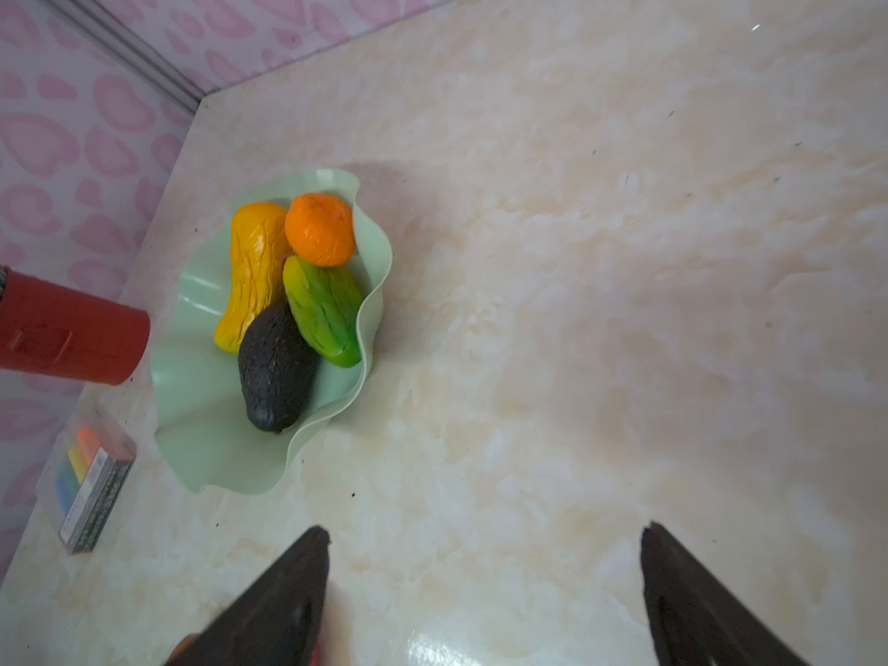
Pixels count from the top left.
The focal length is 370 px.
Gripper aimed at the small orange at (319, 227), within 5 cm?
nope
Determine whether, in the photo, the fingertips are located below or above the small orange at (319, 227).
below
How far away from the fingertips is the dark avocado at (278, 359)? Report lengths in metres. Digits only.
0.229
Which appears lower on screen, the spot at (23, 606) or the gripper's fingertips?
the spot at (23, 606)
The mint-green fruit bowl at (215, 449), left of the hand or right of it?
left
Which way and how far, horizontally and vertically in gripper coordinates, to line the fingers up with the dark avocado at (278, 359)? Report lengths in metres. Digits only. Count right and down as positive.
-0.142, 0.050
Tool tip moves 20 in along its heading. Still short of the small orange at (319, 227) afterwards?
nope
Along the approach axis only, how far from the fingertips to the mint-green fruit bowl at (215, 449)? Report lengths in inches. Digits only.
5.6
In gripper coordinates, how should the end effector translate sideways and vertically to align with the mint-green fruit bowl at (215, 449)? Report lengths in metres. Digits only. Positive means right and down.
-0.187, 0.103
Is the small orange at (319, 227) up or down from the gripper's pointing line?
up
